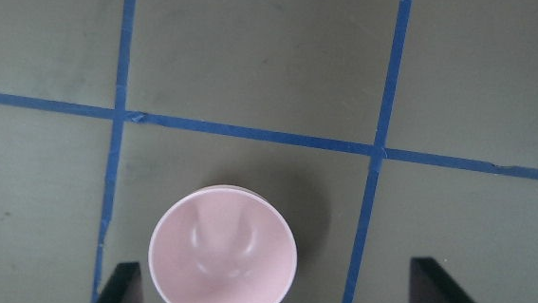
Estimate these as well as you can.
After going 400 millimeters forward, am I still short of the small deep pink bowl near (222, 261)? no
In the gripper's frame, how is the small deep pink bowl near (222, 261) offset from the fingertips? left: 3.1 centimeters, down: 10.8 centimeters, forward: 24.1 centimeters
